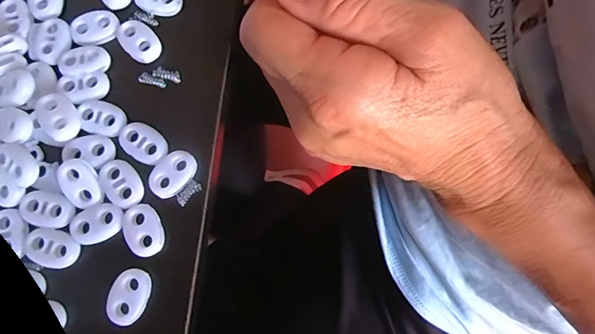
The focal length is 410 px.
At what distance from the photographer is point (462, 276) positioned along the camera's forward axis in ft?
0.900

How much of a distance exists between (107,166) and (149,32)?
6.6cm

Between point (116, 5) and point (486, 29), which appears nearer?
point (116, 5)

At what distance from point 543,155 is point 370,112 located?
0.231 ft

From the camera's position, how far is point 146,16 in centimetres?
20.0

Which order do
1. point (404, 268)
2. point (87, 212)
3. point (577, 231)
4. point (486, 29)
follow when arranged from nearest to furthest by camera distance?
1. point (577, 231)
2. point (87, 212)
3. point (486, 29)
4. point (404, 268)

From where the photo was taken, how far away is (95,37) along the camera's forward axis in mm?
194

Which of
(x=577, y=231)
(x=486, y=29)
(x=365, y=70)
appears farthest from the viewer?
(x=486, y=29)

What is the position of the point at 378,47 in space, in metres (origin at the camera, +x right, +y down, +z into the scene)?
(0.028, -0.041, 0.141)

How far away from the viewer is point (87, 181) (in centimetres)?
17.8

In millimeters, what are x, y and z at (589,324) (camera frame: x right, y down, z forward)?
(123, 67, 174)

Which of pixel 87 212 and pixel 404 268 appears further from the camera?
pixel 404 268

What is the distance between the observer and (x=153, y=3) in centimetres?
19.8

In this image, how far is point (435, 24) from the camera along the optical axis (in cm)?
13.3

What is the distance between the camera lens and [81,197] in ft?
0.589

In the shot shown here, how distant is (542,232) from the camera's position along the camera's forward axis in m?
0.160

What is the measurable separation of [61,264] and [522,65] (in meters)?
0.237

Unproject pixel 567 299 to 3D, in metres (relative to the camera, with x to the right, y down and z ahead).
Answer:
(0.114, 0.056, 0.175)

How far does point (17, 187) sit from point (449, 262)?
247mm

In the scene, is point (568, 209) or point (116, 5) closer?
point (568, 209)

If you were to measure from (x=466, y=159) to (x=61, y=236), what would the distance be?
16.9 centimetres

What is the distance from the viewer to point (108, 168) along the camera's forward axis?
0.182m

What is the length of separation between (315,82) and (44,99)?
12.4 cm
